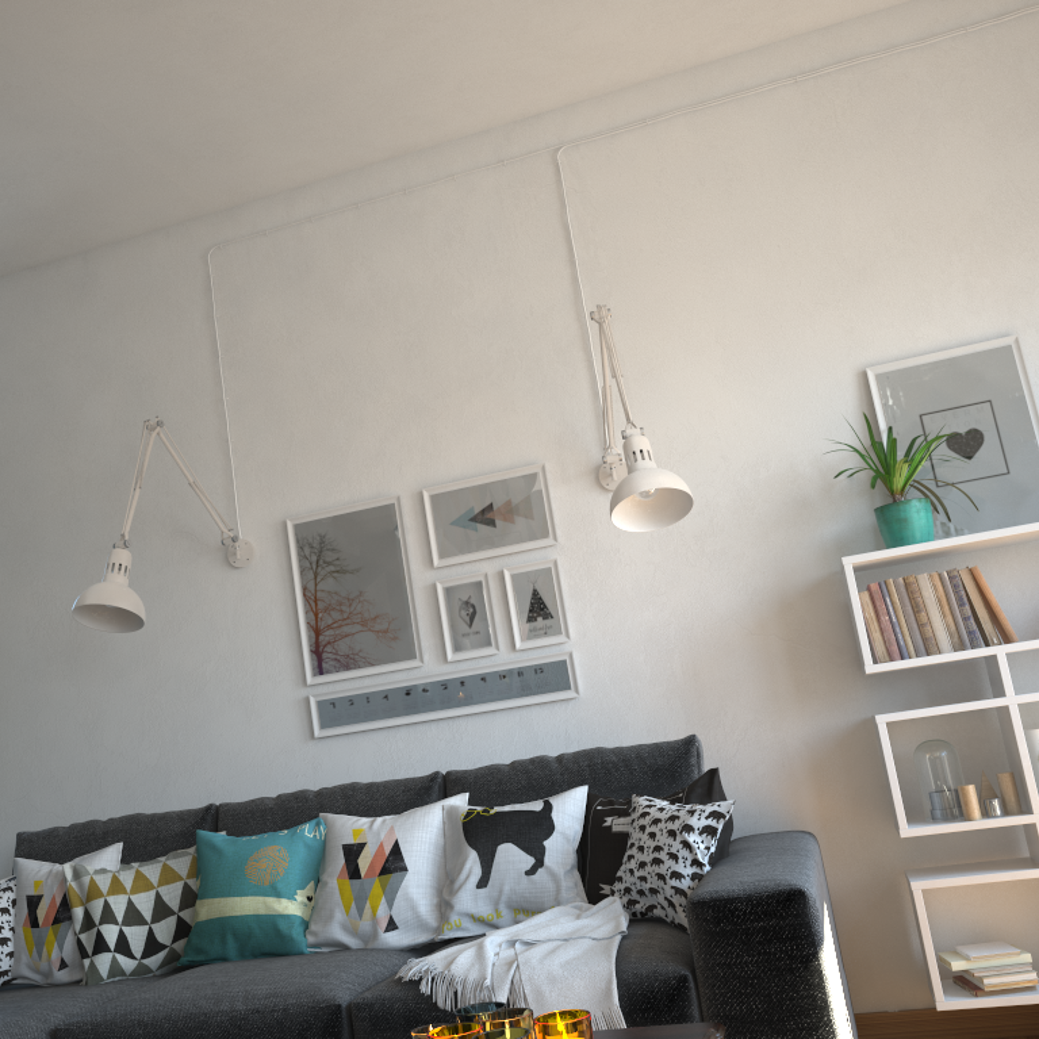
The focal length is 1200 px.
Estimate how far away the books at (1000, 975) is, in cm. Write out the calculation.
Edges: (962, 975), (1033, 969)
Real span ≈ 17.3 cm
Apparent span = √((1033 − 962)² + (975 − 969)²) = 71 px
Depth = focal length × real span ÷ apparent span = 1200 × 17.3 ÷ 71 = 292.4 cm
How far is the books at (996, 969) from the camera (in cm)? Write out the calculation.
Edges: (958, 972), (1032, 969)
Real span ≈ 18.0 cm
Apparent span = √((1032 − 958)² + (972 − 969)²) = 74 px
Depth = focal length × real span ÷ apparent span = 1200 × 18.0 ÷ 74 = 291.9 cm
